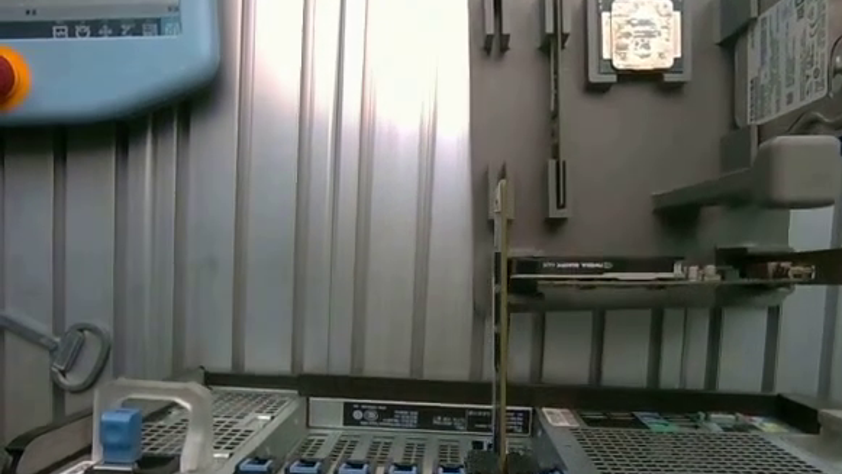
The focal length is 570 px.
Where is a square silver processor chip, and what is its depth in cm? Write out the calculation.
Location: (645, 36)
Endpoints: (607, 34), (680, 34)
Size in pixels = 680 - 607 = 73 px
True size ~ 4.5 cm
Distance from the camera = focal length * true size / size in pixels = 570 * 4.5 / 73 = 35.1 cm
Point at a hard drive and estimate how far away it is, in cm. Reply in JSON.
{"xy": [829, 63], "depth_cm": 26.9}
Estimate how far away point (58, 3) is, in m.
0.33
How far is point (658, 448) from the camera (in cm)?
29.5
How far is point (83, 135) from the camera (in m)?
0.36
